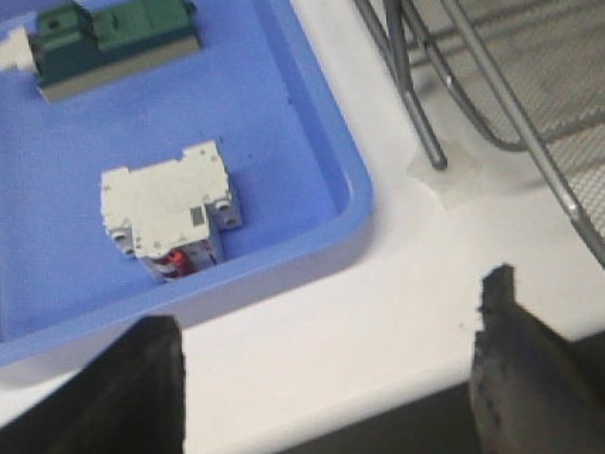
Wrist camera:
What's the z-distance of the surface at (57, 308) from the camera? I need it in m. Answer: The depth is 0.434 m.
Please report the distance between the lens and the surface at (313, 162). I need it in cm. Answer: 45.7 cm.
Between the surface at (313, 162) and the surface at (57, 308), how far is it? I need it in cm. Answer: Best guess: 18.2 cm.
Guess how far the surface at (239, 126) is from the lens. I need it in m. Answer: It's 0.480 m away.
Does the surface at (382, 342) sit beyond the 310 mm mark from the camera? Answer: Yes
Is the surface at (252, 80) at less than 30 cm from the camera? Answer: No
